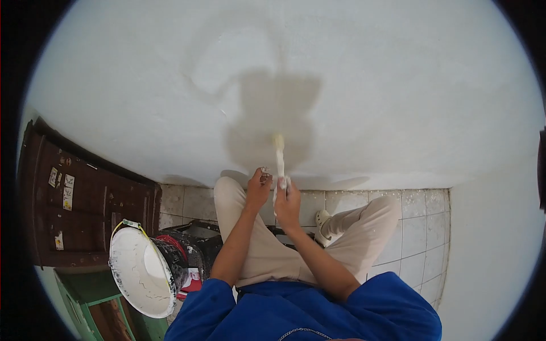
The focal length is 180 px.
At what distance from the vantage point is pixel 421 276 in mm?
886

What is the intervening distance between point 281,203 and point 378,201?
35.9 centimetres

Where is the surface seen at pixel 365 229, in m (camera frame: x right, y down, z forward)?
(0.245, 0.186, 0.469)

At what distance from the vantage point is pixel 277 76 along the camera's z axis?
0.210 m

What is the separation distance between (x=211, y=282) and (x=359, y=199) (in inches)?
40.10

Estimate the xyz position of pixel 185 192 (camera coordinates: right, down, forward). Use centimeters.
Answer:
(-66.2, 16.0, 102.4)

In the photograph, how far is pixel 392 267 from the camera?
0.918 meters

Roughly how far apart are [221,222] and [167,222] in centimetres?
79.5

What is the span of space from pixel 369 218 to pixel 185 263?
2.113 ft

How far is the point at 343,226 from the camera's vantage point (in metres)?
0.703

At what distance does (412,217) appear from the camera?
105.8 centimetres

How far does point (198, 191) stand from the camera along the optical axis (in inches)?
40.70

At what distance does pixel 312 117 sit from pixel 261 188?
272 millimetres

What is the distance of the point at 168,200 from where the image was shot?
100.3cm

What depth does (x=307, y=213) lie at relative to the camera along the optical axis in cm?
103.3

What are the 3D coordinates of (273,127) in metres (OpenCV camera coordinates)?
(-0.024, -0.085, 0.355)

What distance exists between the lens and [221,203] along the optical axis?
1.715 feet

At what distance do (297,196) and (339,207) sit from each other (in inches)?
29.66
